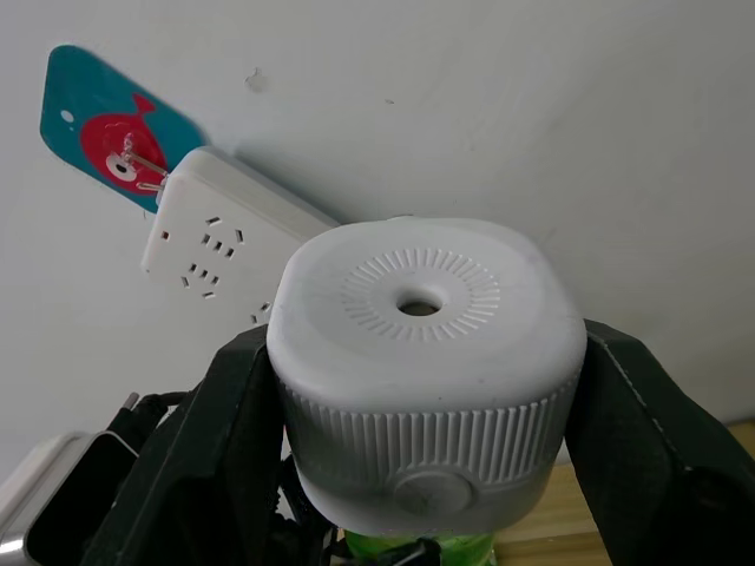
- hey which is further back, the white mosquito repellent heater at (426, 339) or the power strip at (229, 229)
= power strip
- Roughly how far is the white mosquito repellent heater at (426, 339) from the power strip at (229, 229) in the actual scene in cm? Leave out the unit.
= 15.9
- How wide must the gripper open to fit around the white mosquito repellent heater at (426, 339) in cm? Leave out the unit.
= 4.8
